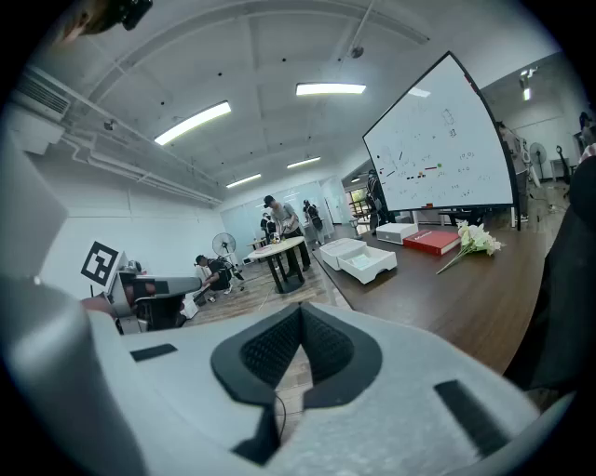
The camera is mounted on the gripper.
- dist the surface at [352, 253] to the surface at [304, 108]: 4.23m
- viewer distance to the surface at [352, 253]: 0.68m
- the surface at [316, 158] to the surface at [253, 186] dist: 2.71m
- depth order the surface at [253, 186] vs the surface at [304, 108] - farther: the surface at [253, 186]
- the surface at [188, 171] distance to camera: 3.47m
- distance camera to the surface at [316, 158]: 4.73m
